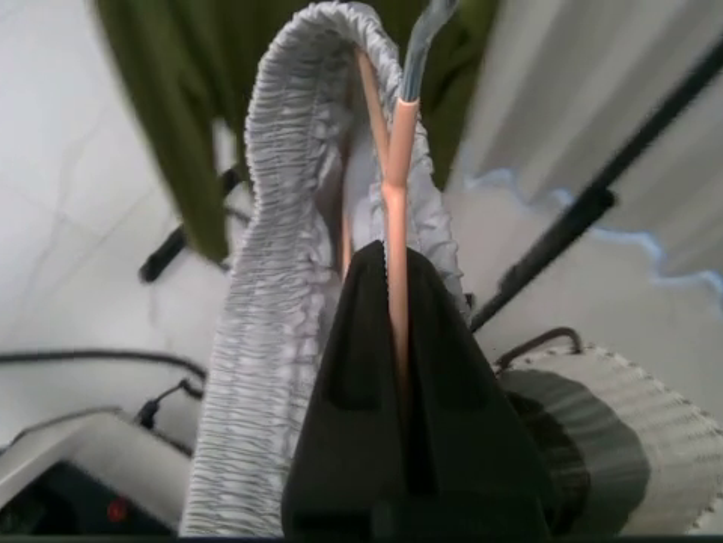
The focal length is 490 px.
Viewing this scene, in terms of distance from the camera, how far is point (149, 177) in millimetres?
1335

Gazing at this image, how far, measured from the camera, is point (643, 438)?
877 mm

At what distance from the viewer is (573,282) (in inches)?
52.28

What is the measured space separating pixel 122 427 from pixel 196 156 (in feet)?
1.660

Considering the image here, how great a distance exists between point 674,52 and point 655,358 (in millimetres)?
752

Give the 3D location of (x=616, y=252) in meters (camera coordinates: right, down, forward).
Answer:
(0.728, -0.055, 1.394)

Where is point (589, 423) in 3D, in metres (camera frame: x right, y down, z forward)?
(0.445, 0.294, 0.950)

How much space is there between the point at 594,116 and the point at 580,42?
18.5 cm

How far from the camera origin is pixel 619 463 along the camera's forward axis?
3.086ft

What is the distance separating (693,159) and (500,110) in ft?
1.459

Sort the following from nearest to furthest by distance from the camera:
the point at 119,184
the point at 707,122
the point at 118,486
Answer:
the point at 118,486, the point at 707,122, the point at 119,184

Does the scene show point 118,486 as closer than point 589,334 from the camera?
Yes

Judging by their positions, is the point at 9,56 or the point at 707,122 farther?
the point at 9,56

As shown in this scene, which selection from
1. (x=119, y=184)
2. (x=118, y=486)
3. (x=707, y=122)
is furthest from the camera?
(x=119, y=184)

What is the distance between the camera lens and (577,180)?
130.9 centimetres

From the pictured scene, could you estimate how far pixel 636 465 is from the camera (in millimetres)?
904

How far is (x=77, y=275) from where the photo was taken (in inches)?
47.22

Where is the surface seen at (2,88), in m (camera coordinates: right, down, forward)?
(-1.070, -0.546, 1.395)

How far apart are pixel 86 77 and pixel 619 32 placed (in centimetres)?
144.2

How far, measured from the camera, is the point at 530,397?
101.5cm

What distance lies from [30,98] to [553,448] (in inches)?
66.65

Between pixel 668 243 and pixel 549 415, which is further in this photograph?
pixel 668 243

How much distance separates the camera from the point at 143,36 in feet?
1.563
